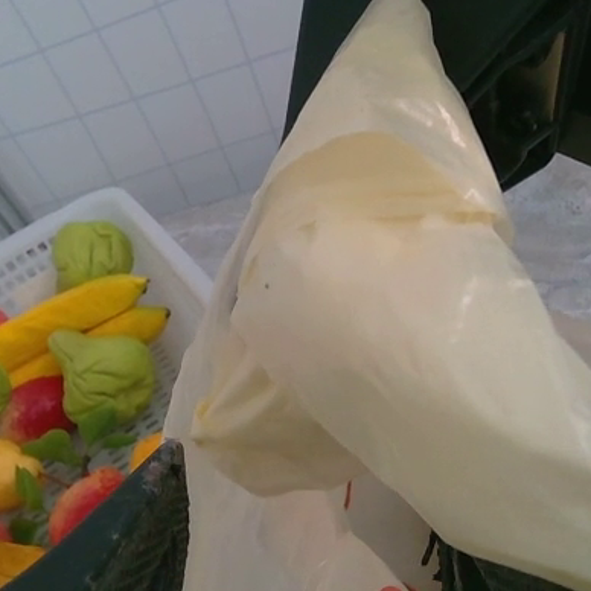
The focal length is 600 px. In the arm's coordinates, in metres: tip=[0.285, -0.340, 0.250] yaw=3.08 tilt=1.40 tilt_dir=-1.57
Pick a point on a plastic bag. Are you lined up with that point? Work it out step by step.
Plastic bag: at (376, 337)
Where the gripper would land if lowered straight down: (311, 473)
Offset right in the picture ≈ 0.020 m
Offset up in the picture ≈ -0.008 m, ignoring height (the point only appears above the landing spot because of the viewpoint)
Picture right, in the arm's axes = (cos(yaw), sin(yaw)) = (cos(3.08), sin(3.08)) = (-0.998, 0.062)
Picture up, in the arm's axes = (-sin(yaw), cos(yaw)) = (-0.062, -0.998)
Move = offset right * picture right + offset up * picture up = 0.020 * (-0.998, 0.062) + (-0.008) * (-0.062, -0.998) = (-0.019, 0.009) m
Target = tip + move = (0.285, -0.340) + (-0.019, 0.009) = (0.266, -0.331) m
Length of the move = sqrt((-0.019)^2 + 0.009^2) = 0.021 m
Lined up (within 0.02 m)? 0.021 >= 0.02, so no
